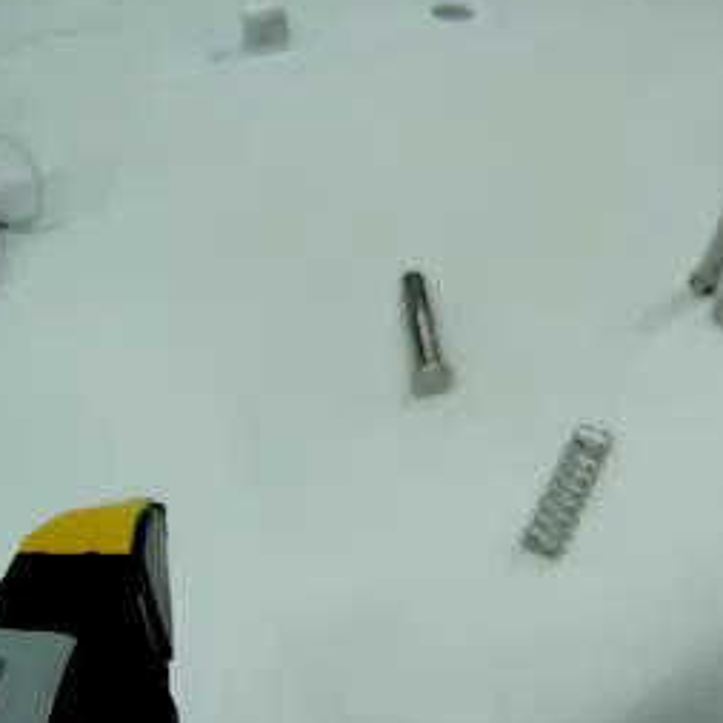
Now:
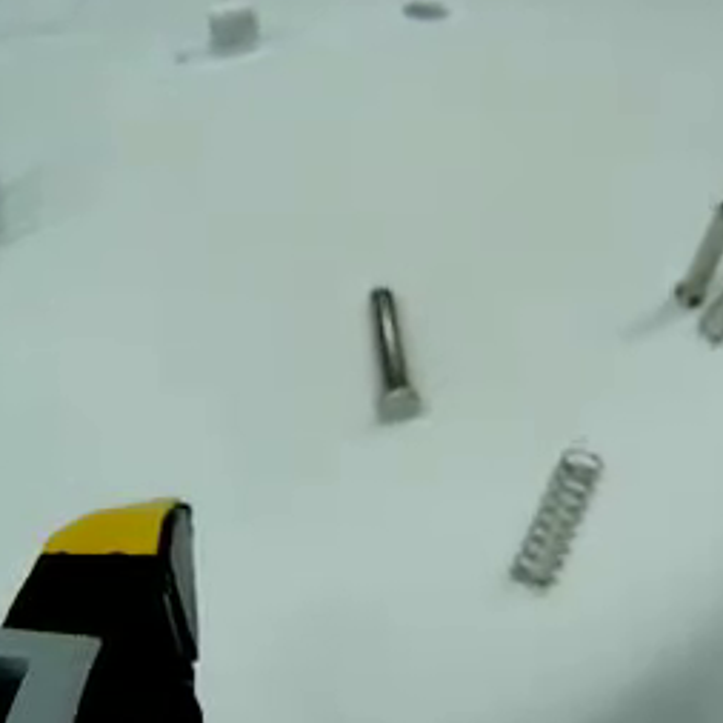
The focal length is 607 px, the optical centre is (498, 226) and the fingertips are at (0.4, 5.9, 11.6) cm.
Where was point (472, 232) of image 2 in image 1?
[497, 222]
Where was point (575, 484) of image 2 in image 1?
[586, 459]
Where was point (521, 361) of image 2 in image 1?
[541, 344]
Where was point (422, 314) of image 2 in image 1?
[451, 297]
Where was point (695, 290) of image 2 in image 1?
[709, 279]
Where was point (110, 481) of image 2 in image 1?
[124, 467]
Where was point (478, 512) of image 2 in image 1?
[495, 485]
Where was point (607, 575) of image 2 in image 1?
[616, 549]
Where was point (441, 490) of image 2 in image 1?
[462, 463]
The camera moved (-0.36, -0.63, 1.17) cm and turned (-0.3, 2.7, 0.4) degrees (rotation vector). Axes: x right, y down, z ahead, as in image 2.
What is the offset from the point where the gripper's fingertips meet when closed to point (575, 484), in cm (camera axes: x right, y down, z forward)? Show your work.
Match in image 1: (586, 459)
Lens distortion: too large to triangulate
Estimated depth ≈ 20.4 cm
Right of the camera ≈ 2.8 cm
Down from the camera ≈ 9.3 cm
Offset = (right, down, depth) - fingertips = (2.8, 9.3, 20.4) - (0.4, 5.9, 11.6) = (2.4, 3.4, 8.8) cm
Is that point where the fingertips would close? no
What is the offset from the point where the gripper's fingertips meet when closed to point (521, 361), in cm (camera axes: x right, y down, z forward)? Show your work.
Match in image 1: (541, 344)
Lens distortion: small
With the camera's turn undone = (541, 344) rotated by (0.3, -2.7, -0.4) degrees = (513, 340)
Disparity in y = 340 - 361 = -21 px
Pixels from centre = 340 - 226 = 114 px
Depth = (focal length * move down - pixels from centre * move ahead) / disparity = (607 * (-0.63) - 114 * 1.17) / (-21) = (-382.41 - 133.38) / (-21) = -515.79 / (-21) = 24.6 cm
Right of the camera ≈ 0.9 cm
Down from the camera ≈ 5.6 cm
Offset = (right, down, depth) - fingertips = (0.9, 5.6, 24.6) - (0.4, 5.9, 11.6) = (0.5, -0.3, 13.0) cm
Is that point where the fingertips would close? no
